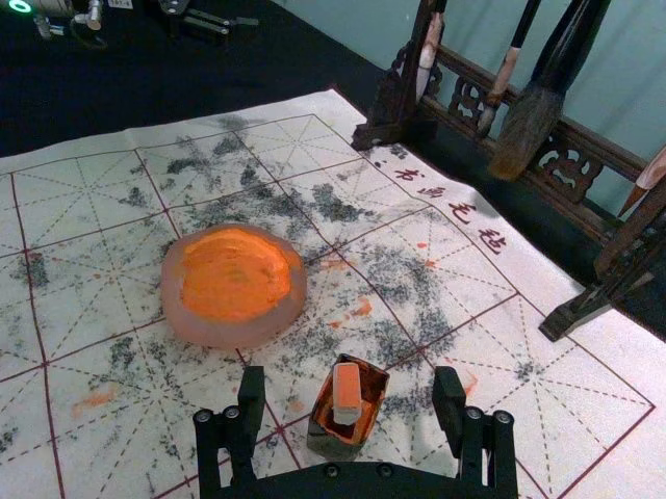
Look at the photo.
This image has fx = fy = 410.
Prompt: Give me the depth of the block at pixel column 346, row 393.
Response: Somewhere near 5.8in.

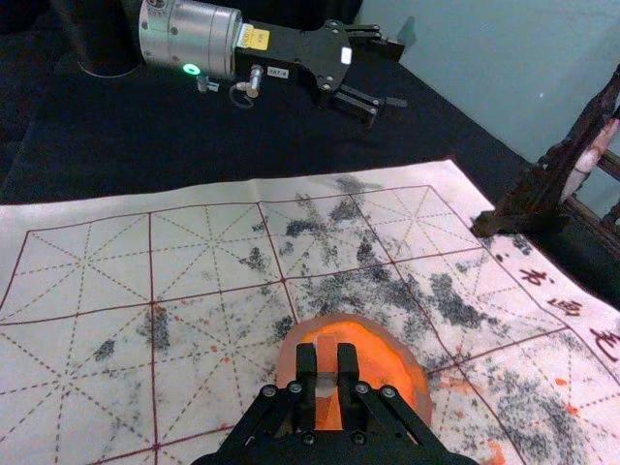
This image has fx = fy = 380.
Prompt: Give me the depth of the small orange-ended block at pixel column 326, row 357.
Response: Somewhere near 5.9in.

